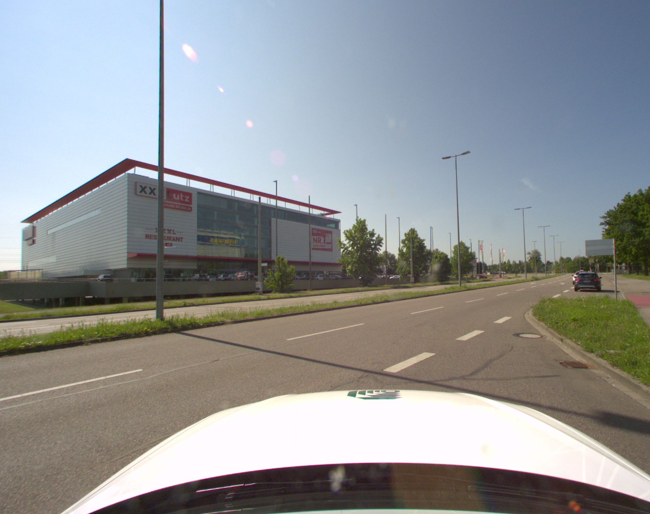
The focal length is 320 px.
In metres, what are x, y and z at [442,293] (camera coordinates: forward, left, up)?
(22.45, -8.72, -2.63)

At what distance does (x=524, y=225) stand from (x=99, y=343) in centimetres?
5659

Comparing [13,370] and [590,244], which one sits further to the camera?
[590,244]

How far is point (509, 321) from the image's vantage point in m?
9.47

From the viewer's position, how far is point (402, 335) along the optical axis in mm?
7991

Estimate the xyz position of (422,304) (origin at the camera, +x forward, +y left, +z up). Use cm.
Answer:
(1548, -495, -238)

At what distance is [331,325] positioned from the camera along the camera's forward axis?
32.3 feet

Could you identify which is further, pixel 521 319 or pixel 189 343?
pixel 521 319

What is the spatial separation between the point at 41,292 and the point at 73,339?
27.6 meters

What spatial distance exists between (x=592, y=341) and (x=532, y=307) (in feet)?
21.2

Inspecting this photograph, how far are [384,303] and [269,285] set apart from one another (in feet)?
71.0

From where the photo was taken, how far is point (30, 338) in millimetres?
8480

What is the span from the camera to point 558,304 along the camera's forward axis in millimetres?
11378

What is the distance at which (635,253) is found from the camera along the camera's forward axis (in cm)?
5103

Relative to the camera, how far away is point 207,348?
757cm

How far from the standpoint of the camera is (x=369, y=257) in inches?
1883

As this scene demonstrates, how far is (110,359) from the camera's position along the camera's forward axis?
6847 mm

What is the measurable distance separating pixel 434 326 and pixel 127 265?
84.1 meters

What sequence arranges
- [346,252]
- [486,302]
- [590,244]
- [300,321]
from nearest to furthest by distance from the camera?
[300,321]
[590,244]
[486,302]
[346,252]

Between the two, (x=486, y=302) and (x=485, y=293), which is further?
(x=485, y=293)

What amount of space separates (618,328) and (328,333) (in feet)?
23.3

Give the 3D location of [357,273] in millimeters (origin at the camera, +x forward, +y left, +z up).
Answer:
(46819, -5105, -2358)

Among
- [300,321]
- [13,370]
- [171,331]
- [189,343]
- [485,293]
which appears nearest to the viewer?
[13,370]
